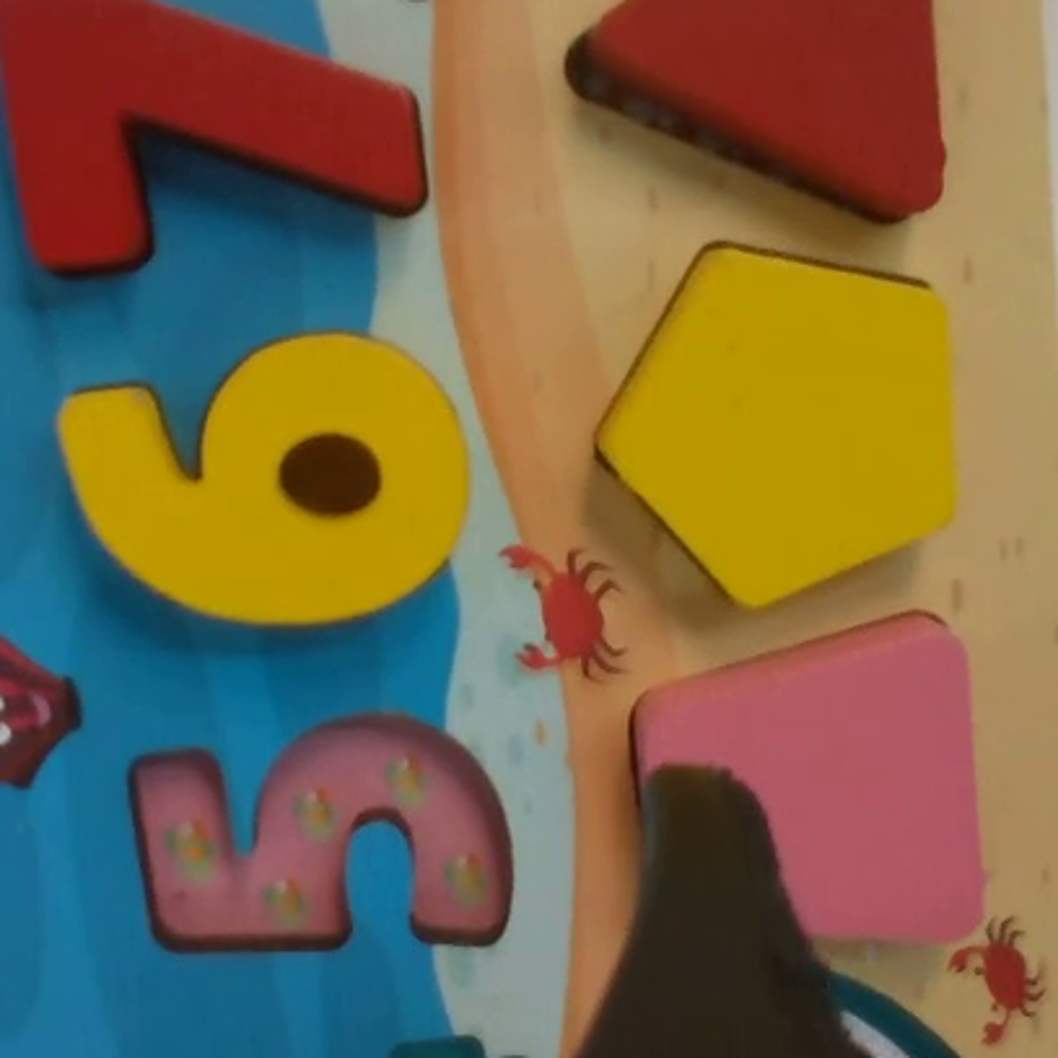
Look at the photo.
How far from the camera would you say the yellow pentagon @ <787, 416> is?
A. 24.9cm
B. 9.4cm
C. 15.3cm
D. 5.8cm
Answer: C. 15.3cm
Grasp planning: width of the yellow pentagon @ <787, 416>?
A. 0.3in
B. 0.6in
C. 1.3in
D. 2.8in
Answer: C. 1.3in
